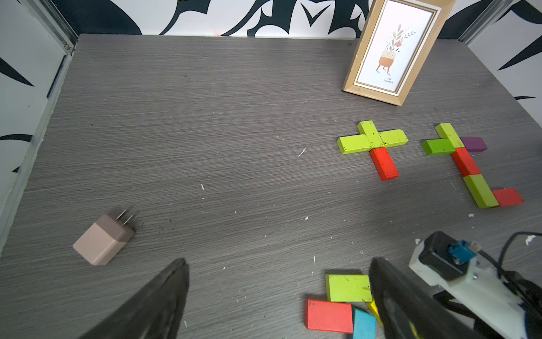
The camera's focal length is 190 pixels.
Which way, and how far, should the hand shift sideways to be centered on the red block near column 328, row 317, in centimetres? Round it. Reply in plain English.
The left/right gap between the gripper fingers and the red block near column 328, row 317 measures 7 centimetres right.
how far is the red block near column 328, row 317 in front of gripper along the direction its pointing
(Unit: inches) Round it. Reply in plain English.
Along the tool axis, the red block near column 328, row 317 sits beyond the tool tip by 3 inches.
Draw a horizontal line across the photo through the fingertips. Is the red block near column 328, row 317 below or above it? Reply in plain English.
In the photo, the red block near column 328, row 317 is below the fingertips.
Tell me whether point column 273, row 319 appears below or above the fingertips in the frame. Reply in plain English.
In the frame, point column 273, row 319 is below the fingertips.
